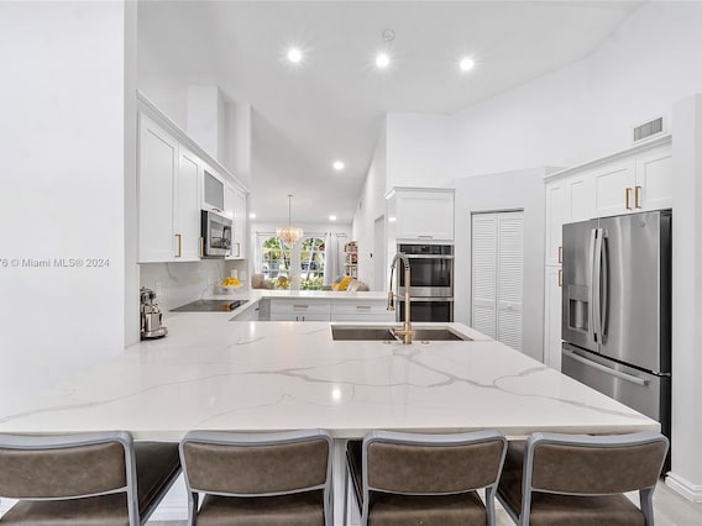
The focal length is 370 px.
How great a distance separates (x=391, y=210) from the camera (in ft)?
15.5

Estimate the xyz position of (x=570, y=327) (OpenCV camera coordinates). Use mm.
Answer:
(1745, 518, 2990)

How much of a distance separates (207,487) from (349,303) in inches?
129

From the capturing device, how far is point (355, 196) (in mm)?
9761

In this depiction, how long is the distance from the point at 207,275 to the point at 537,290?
3.62 m

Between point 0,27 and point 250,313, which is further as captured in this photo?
point 250,313

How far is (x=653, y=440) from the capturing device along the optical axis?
97cm

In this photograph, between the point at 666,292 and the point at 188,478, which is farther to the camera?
the point at 666,292

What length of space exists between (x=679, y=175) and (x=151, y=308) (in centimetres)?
305

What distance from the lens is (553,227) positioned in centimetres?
356

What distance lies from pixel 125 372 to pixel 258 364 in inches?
20.3

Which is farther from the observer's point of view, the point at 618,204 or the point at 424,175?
the point at 424,175

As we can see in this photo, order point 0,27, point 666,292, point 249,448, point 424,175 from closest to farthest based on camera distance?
point 249,448 → point 0,27 → point 666,292 → point 424,175

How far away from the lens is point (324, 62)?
13.1ft

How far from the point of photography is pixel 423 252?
4.44 m

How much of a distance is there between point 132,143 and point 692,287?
3.04m

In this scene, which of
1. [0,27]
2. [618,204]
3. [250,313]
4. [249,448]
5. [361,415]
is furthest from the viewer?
[250,313]

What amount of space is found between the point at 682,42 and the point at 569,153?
1.31 metres

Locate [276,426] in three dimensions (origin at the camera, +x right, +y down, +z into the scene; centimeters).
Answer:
(-20, 45, 102)

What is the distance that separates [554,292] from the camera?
11.7 feet

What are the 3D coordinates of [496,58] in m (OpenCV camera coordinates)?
(1.48, -2.09, 3.83)

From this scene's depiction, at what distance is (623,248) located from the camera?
243cm

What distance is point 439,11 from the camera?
318 centimetres
